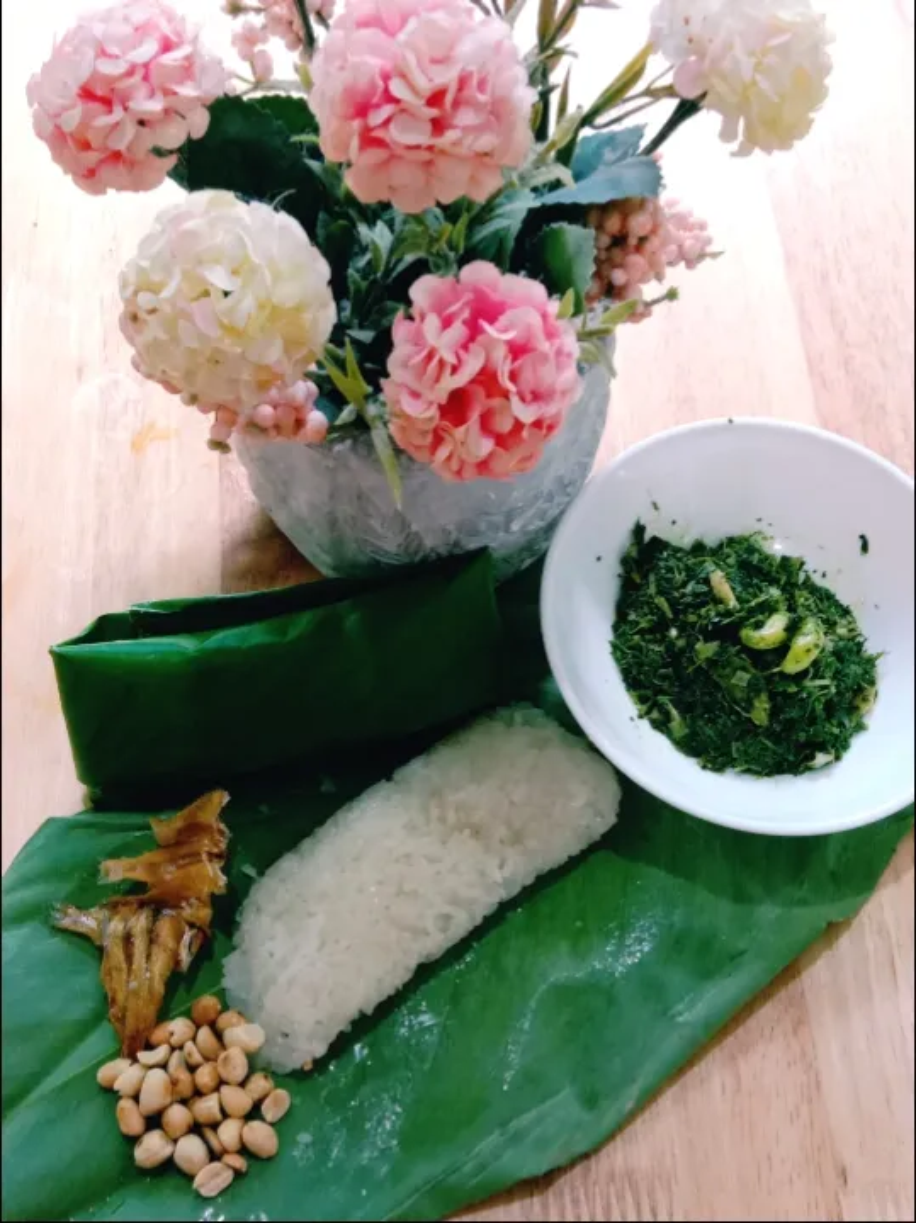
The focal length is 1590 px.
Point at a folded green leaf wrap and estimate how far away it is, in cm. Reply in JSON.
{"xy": [272, 676], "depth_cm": 60.3}
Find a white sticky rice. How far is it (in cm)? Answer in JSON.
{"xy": [412, 873], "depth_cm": 60.5}
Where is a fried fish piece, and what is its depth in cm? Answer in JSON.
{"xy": [157, 916], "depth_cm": 59.8}
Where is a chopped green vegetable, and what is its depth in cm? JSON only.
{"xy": [741, 656], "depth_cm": 62.9}
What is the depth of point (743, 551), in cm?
65.7
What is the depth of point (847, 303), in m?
0.743
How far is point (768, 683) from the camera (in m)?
0.626
